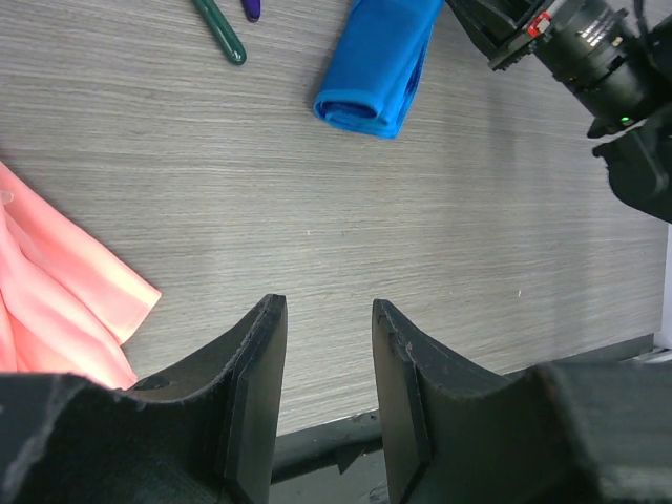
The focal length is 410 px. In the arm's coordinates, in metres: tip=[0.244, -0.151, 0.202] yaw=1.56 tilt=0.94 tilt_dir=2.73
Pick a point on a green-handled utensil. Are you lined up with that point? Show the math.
Green-handled utensil: pixel (223, 32)
Going straight down, the gripper lands at: (212, 268)
Offset right in the picture ≈ 0.005 m
Offset up in the picture ≈ 0.172 m
Picture right, in the arm's axes = (cos(yaw), sin(yaw)) = (cos(1.56), sin(1.56)) = (0.011, 1.000)
Picture up, in the arm's axes = (-sin(yaw), cos(yaw)) = (-1.000, 0.011)
Move = offset right · picture right + offset up · picture up = 0.005 · (0.011, 1.000) + 0.172 · (-1.000, 0.011) = (-0.172, 0.007) m
New position = tip + move = (0.244, -0.151) + (-0.172, 0.007) = (0.072, -0.144) m
Length of the move = √((-0.172)² + 0.007²) = 0.172 m
Lined up (within 0.02 m)? 0.172 ≥ 0.02, so no
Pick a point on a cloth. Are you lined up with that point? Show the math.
Cloth: pixel (372, 79)
Going straight down, the gripper lands at: (212, 268)
Offset right in the picture ≈ 0.102 m
Offset up in the picture ≈ 0.140 m
Picture right, in the arm's axes = (cos(yaw), sin(yaw)) = (cos(1.56), sin(1.56)) = (0.011, 1.000)
Picture up, in the arm's axes = (-sin(yaw), cos(yaw)) = (-1.000, 0.011)
Move = offset right · picture right + offset up · picture up = 0.102 · (0.011, 1.000) + 0.140 · (-1.000, 0.011) = (-0.139, 0.104) m
New position = tip + move = (0.244, -0.151) + (-0.139, 0.104) = (0.105, -0.047) m
Length of the move = √((-0.139)² + 0.104²) = 0.174 m
Lined up (within 0.02 m)? 0.174 ≥ 0.02, so no
